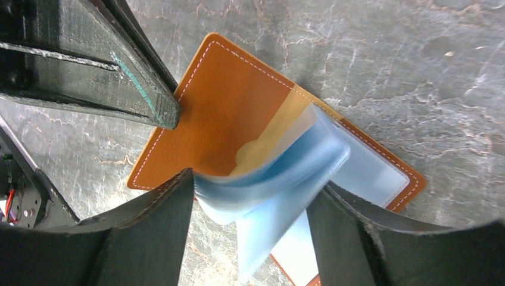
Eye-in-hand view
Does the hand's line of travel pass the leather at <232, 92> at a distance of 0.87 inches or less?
No

